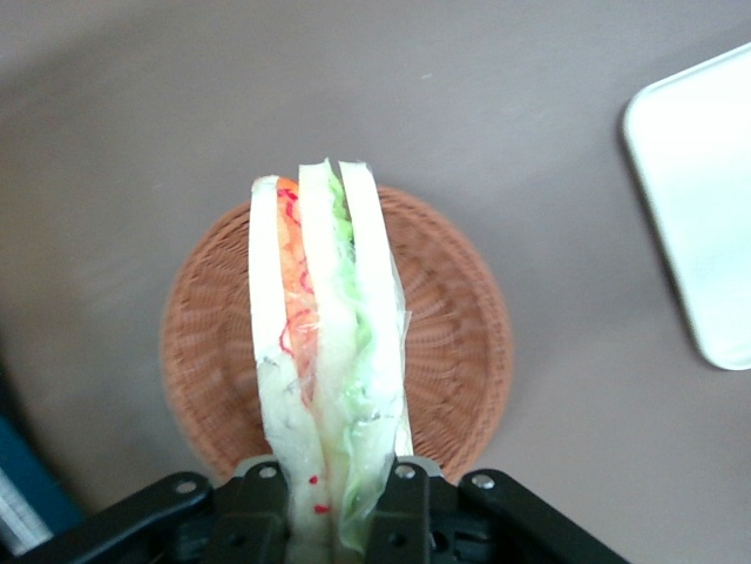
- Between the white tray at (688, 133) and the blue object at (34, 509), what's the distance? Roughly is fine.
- 0.63m
